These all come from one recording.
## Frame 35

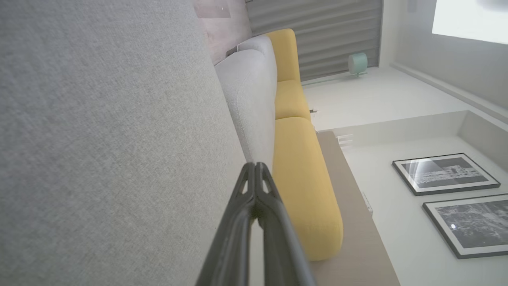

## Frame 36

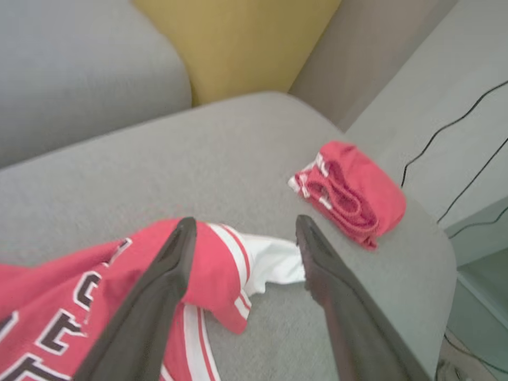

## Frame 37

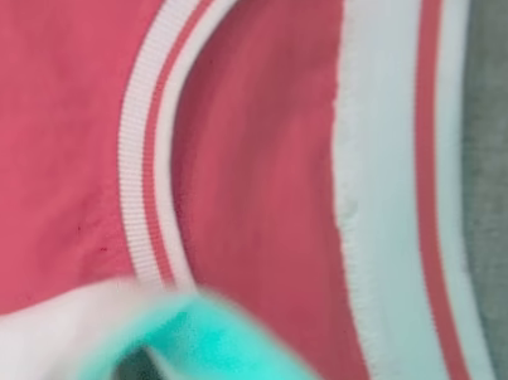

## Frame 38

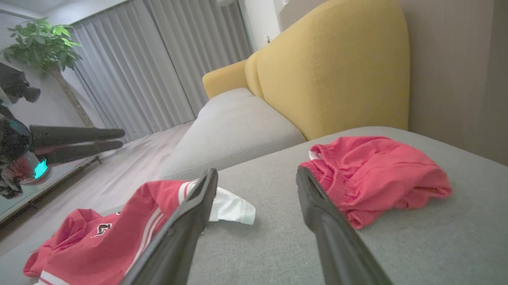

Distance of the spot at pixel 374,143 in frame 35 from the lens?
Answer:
2.08 m
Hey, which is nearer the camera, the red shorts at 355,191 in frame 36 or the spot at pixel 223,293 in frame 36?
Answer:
the spot at pixel 223,293 in frame 36
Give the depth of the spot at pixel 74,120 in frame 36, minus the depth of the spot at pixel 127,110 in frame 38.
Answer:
-3.21 m
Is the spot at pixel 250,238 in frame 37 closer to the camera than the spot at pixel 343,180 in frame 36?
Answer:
yes
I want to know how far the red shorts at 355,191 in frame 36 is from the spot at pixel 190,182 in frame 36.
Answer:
0.22 m
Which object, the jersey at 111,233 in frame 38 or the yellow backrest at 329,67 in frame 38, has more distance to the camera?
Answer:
the yellow backrest
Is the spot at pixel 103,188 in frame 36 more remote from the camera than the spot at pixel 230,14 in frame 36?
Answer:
no
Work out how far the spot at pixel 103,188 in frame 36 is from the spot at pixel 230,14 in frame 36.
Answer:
0.42 m
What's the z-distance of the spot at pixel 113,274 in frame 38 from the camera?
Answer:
0.25 m
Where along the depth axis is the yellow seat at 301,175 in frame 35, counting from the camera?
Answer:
1.11 m
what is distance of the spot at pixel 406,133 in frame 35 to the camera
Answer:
1.98 m
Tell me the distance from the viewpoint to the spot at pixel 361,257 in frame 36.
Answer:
0.35 m
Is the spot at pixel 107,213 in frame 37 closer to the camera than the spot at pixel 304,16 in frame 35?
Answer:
yes
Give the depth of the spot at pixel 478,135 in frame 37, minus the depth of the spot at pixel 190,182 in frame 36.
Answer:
-0.17 m
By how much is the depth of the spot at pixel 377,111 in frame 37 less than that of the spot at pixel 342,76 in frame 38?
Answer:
0.40 m
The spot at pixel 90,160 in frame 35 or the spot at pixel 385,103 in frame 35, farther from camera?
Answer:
the spot at pixel 385,103 in frame 35
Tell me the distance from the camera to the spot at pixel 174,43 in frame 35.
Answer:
0.24 m
